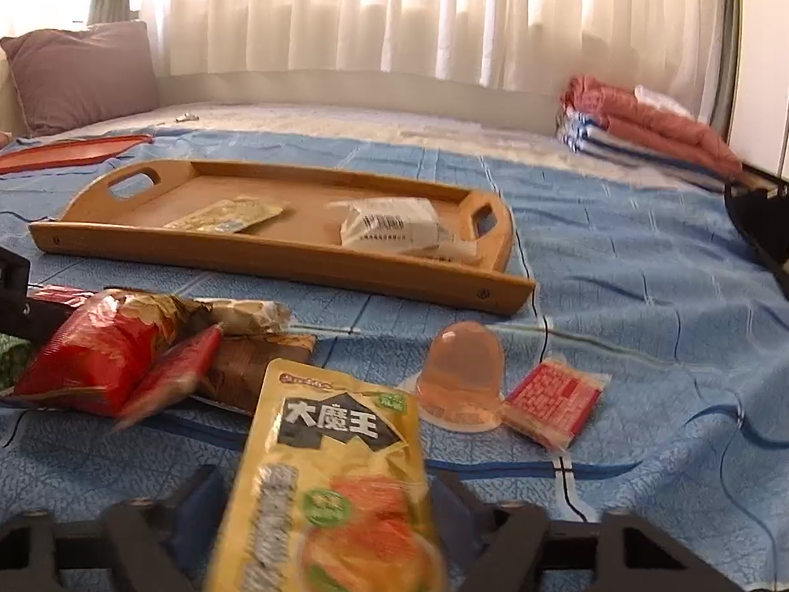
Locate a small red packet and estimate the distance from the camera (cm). column 552, row 398, 20.8 cm
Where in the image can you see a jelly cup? column 460, row 376
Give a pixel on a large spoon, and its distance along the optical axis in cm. Can't see any large spoon.
